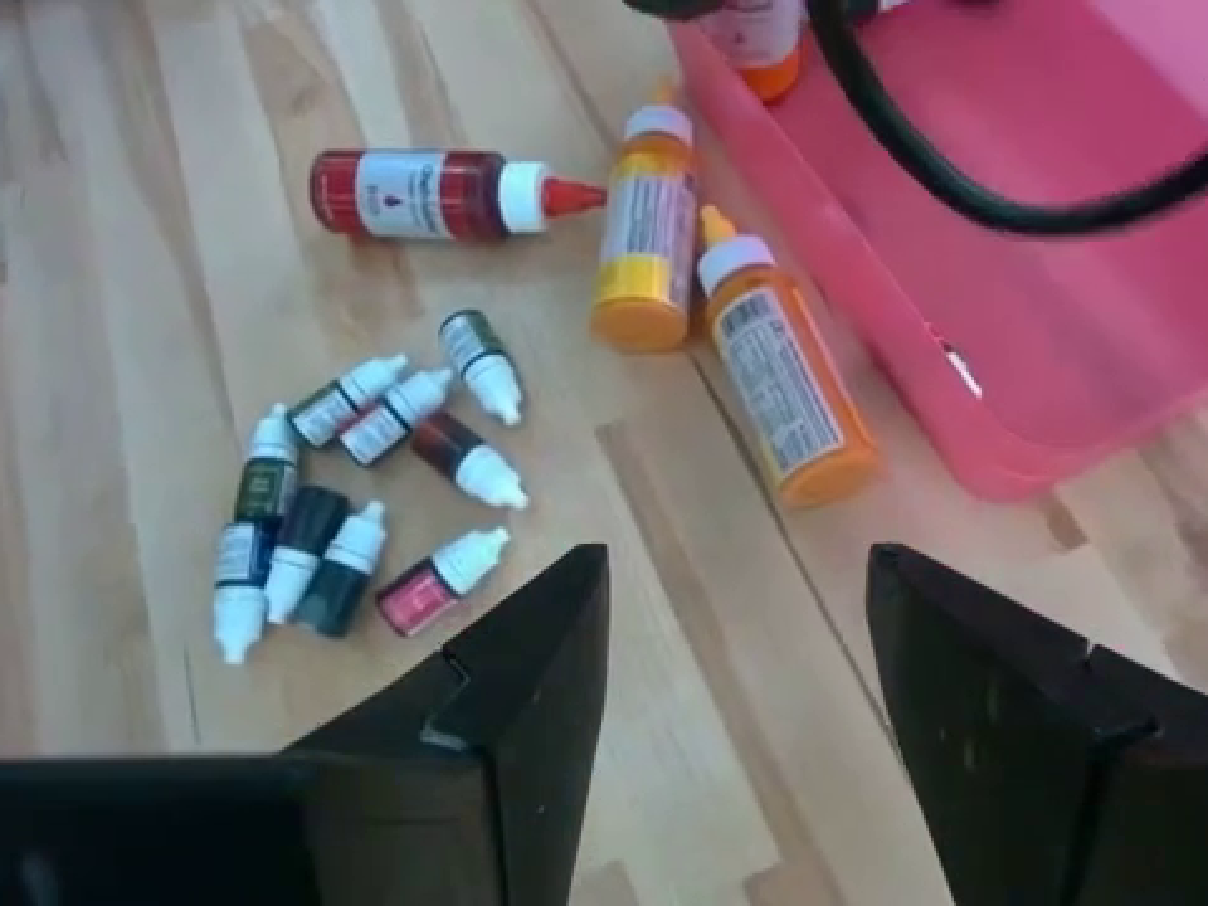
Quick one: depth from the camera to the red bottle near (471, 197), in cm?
The depth is 31.8 centimeters.

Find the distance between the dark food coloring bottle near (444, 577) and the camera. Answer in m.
0.271 meters from the camera.

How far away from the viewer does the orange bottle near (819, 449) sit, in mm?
Estimated at 251 millimeters.

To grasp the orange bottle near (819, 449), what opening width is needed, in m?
The orange bottle near (819, 449): about 0.031 meters.

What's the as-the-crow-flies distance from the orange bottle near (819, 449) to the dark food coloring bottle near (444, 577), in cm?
Roughly 12.9 centimeters.

